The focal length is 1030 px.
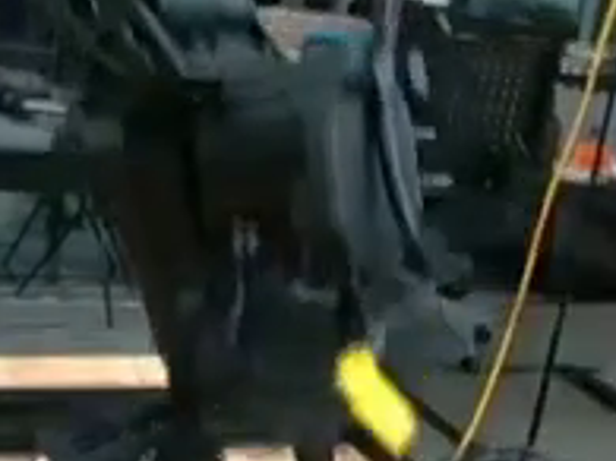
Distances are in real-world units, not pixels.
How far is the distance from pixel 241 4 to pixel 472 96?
6.595ft

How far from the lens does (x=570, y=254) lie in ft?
10.294

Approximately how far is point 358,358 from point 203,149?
0.317ft

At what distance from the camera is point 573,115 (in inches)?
100.25

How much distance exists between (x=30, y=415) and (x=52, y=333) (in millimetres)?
2633

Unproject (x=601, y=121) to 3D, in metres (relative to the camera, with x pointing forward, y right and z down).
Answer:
(2.811, 0.754, -0.274)

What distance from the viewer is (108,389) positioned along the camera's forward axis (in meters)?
0.749

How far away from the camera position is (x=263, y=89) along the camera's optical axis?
1.238ft

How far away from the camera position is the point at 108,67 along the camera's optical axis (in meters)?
0.397

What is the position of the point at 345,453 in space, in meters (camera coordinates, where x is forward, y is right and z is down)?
(0.730, 0.026, 0.160)

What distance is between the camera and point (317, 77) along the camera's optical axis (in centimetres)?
37.1

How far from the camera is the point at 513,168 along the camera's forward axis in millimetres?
2499

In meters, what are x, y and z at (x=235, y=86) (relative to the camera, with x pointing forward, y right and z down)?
(0.383, -0.028, -0.052)

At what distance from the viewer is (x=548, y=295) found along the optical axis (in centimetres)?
338.5

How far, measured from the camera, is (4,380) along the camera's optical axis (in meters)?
0.748

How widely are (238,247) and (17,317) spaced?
308.1cm

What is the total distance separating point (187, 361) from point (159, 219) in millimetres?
60
